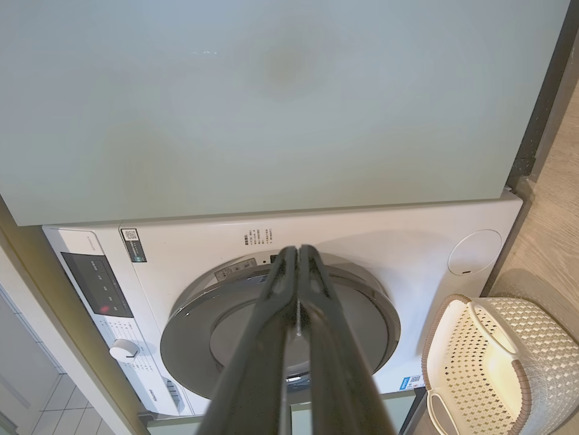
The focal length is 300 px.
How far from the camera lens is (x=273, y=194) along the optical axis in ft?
1.451

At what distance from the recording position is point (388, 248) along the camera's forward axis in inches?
20.33

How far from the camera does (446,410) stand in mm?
591

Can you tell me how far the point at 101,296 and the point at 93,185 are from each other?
23.3cm

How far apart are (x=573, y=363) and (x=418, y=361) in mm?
381

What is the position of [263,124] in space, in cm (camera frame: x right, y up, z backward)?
(-3.5, 12.3, -38.8)

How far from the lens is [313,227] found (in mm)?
476

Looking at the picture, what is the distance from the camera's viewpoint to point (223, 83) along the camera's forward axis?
14.12 inches

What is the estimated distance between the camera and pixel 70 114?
35.9cm

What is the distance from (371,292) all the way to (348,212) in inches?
5.77

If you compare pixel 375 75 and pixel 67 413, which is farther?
pixel 67 413

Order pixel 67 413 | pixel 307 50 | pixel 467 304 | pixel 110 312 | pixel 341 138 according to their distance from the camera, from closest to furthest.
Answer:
1. pixel 307 50
2. pixel 341 138
3. pixel 467 304
4. pixel 110 312
5. pixel 67 413

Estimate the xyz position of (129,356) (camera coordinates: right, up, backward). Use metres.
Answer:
(-0.328, -0.284, -0.603)

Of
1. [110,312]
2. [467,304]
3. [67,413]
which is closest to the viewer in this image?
[467,304]

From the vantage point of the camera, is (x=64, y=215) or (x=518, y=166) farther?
(x=518, y=166)

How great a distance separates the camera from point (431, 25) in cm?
34.5

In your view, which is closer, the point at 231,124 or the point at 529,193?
the point at 231,124

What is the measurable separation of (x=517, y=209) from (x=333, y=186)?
0.350m

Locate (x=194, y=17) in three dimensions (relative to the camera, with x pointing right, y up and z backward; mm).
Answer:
(-106, 222, -322)

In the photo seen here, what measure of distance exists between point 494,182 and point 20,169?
70.2 cm

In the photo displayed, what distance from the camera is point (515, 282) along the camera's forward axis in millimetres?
553

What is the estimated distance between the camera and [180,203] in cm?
43.7

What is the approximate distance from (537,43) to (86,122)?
0.596m
